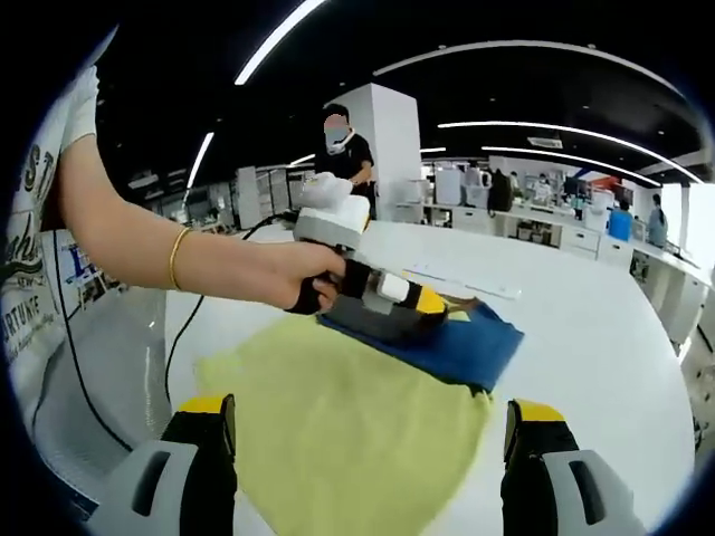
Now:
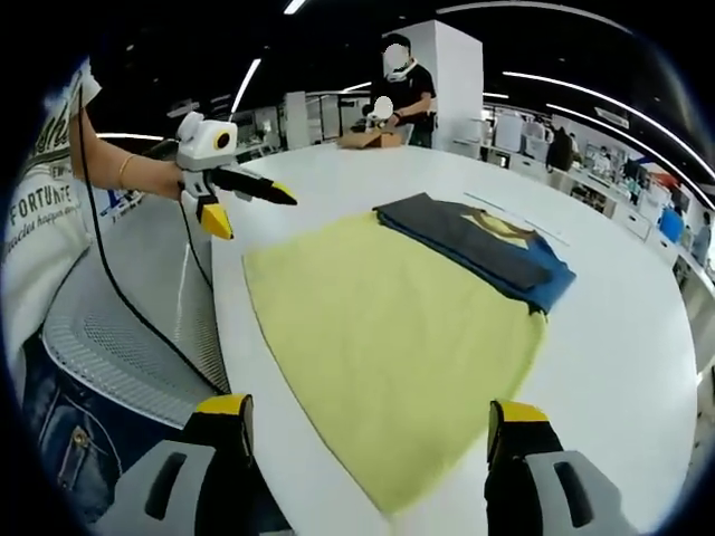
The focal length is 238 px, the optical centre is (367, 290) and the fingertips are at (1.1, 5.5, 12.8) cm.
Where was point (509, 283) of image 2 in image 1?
[449, 368]
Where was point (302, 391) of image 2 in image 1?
[259, 502]
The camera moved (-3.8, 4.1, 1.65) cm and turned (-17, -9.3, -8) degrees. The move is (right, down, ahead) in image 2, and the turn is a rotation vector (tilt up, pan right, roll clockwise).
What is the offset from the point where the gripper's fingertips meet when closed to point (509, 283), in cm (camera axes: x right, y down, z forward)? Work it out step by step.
Match in image 1: (449, 368)
Lens distortion: too large to triangulate
Estimated depth ≈ 25.2 cm
Right of the camera ≈ 17.3 cm
Down from the camera ≈ -0.9 cm
From the fingertips = (right, down, depth) - fingertips = (17.3, -0.9, 25.2) - (1.1, 5.5, 12.8) = (16.2, -6.4, 12.4) cm
Would the fingertips close on that exact spot? no
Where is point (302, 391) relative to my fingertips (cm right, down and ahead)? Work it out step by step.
Match in image 1: (259, 502)
Lens distortion: too large to triangulate
Estimated depth ≈ 17.0 cm
Right of the camera ≈ -5.1 cm
Down from the camera ≈ 7.9 cm
From the fingertips = (right, down, depth) - fingertips = (-5.1, 7.9, 17.0) - (1.1, 5.5, 12.8) = (-6.2, 2.4, 4.2) cm
Would the fingertips close on that exact spot? no
